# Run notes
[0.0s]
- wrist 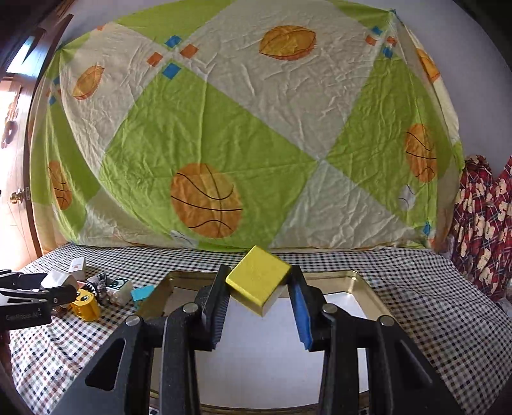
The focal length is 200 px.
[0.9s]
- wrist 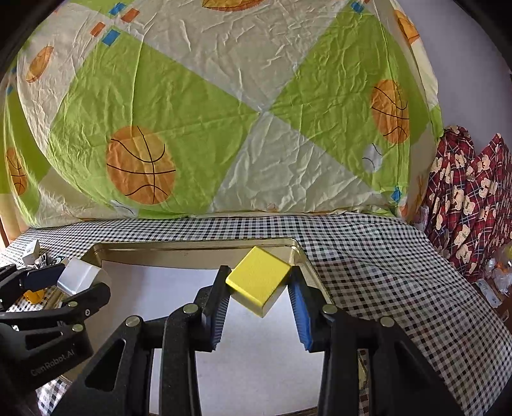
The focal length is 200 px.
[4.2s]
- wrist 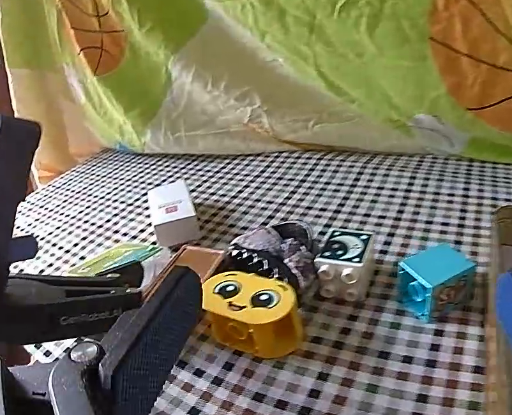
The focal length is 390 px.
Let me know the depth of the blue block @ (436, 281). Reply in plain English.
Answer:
8.3 in, roughly.
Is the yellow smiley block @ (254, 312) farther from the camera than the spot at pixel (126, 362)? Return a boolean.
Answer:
True
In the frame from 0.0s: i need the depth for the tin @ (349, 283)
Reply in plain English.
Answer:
The depth is 10.7 in.
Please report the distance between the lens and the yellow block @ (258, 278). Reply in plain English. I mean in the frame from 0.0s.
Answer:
The depth is 3.9 in.
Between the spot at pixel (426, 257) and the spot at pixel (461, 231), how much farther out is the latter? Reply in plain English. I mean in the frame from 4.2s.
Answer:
The spot at pixel (461, 231) sits 2.4 in further back.
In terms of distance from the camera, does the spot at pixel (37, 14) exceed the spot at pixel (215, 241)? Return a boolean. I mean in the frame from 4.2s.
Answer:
True
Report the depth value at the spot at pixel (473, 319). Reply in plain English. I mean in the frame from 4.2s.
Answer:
Somewhere near 8.4 in.
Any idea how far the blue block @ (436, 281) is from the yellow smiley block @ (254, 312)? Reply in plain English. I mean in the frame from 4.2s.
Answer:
It comes to 4.2 in.
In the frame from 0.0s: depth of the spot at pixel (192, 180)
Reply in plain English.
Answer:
It's about 15.2 in away.
